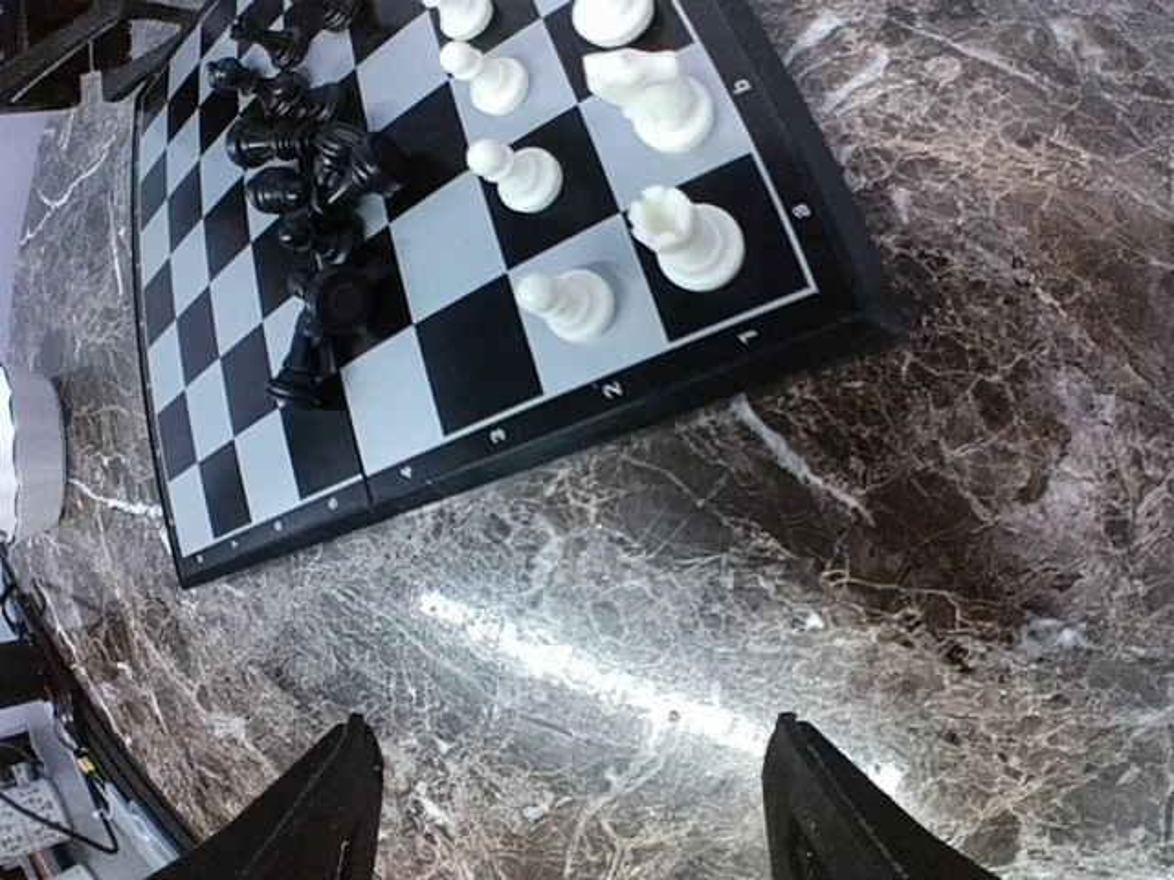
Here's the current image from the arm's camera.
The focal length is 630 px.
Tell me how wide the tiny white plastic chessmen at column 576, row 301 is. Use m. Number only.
0.014
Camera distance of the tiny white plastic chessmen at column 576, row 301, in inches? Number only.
5.2
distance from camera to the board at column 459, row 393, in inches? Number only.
6.1
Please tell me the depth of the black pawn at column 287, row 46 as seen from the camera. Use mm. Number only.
188
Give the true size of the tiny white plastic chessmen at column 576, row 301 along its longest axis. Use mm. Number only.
20
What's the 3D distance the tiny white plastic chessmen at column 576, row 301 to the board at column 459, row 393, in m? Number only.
0.041
